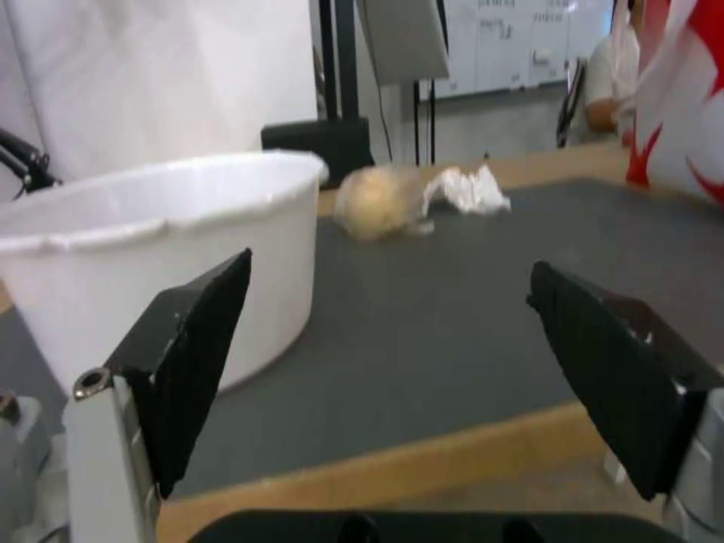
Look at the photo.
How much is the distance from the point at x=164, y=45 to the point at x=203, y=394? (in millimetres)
796
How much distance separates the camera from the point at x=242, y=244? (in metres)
0.209
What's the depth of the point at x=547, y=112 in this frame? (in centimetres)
330.5
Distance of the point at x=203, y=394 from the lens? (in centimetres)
9.9
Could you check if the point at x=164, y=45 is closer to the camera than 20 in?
no
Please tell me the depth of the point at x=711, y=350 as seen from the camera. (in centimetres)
23.5
